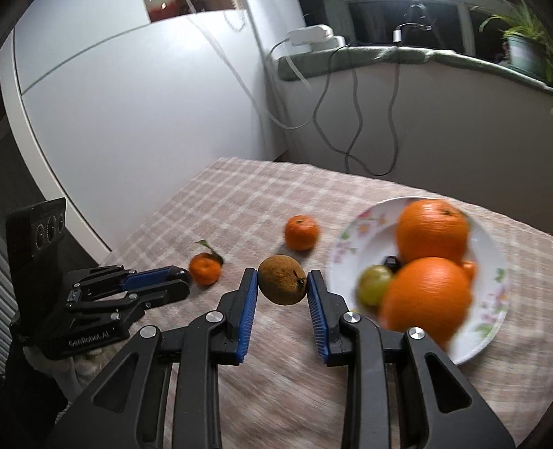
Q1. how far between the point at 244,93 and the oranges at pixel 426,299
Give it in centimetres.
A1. 61.9 centimeters

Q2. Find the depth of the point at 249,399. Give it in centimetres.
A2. 13.6 centimeters

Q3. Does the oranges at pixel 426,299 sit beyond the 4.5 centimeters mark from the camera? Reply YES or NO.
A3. YES

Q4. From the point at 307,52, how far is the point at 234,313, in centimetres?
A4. 63.0 centimeters

